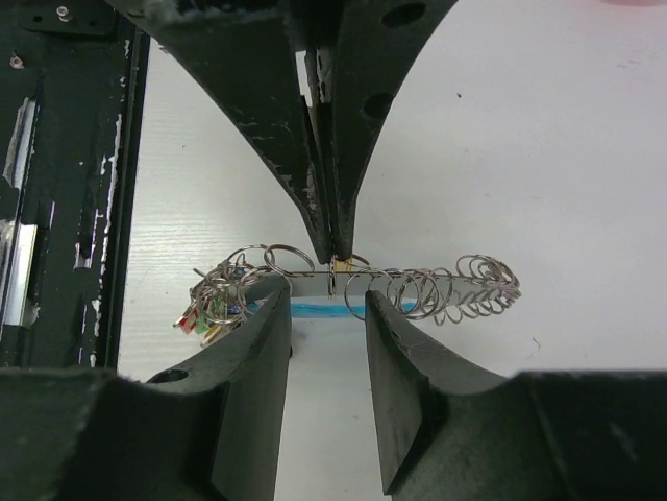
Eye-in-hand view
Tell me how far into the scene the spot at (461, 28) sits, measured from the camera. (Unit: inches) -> The spot at (461, 28) sits about 15.0 in away.
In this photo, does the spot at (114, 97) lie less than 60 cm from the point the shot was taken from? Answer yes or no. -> Yes
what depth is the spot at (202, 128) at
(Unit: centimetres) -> The depth is 32.0 cm.
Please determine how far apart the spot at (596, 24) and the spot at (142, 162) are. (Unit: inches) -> I get 17.8 in.
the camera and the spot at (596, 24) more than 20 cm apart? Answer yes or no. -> Yes
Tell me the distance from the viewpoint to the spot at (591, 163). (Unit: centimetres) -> Maybe 36.4 cm.
